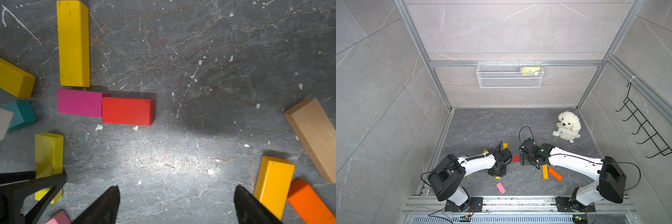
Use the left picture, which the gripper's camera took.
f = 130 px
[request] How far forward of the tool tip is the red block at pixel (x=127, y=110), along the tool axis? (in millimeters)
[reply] Roughly 83 mm ahead of the tips.
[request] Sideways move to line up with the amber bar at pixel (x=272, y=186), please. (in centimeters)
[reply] It comes to 10.6 cm right.
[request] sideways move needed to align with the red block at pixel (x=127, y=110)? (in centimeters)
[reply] Just about 6.5 cm left.
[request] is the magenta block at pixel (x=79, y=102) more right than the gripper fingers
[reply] No.
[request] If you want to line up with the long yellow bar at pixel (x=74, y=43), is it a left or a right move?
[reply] Left, as far as I can tell.
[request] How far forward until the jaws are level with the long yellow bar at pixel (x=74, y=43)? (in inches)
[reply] Around 4.4 in forward.
